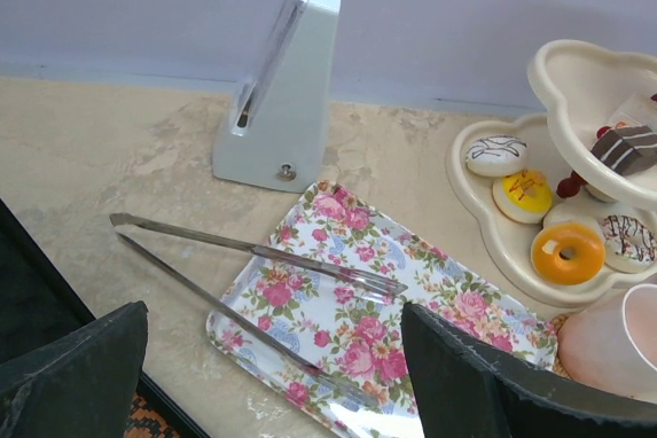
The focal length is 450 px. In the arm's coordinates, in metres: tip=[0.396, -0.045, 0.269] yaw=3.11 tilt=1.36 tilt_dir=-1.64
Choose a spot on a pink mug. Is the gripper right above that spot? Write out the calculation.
Pink mug: at (607, 349)
Going straight down, the gripper lands at: (227, 418)
Gap right in the picture ≈ 0.321 m
Gap up in the picture ≈ 0.053 m
Picture right, in the arm's axes = (cos(yaw), sin(yaw)) = (cos(3.11), sin(3.11)) = (-1.000, 0.032)
Picture up, in the arm's axes = (-sin(yaw), cos(yaw)) = (-0.032, -1.000)
Move = gap right × picture right + gap up × picture up = 0.321 × (-1.000, 0.032) + 0.053 × (-0.032, -1.000) = (-0.323, -0.043) m
Target = tip + move = (0.396, -0.045) + (-0.323, -0.043) = (0.073, -0.088) m
Distance to move = √((-0.323)² + (-0.043)²) = 0.326 m
Lined up (within 0.02 m)? 0.326 ≥ 0.02, so no
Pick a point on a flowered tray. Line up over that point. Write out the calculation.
Flowered tray: at (342, 327)
Going straight down, the gripper lands at: (227, 418)
Gap right in the picture ≈ 0.099 m
Gap up in the picture ≈ 0.081 m
Picture right, in the arm's axes = (cos(yaw), sin(yaw)) = (cos(3.11), sin(3.11)) = (-1.000, 0.032)
Picture up, in the arm's axes = (-sin(yaw), cos(yaw)) = (-0.032, -1.000)
Move = gap right × picture right + gap up × picture up = 0.099 × (-1.000, 0.032) + 0.081 × (-0.032, -1.000) = (-0.102, -0.078) m
Target = tip + move = (0.396, -0.045) + (-0.102, -0.078) = (0.294, -0.123) m
Distance to move = √((-0.102)² + (-0.078)²) = 0.128 m
Lined up before the move (within 0.02 m)? 0.128 ≥ 0.02, so no
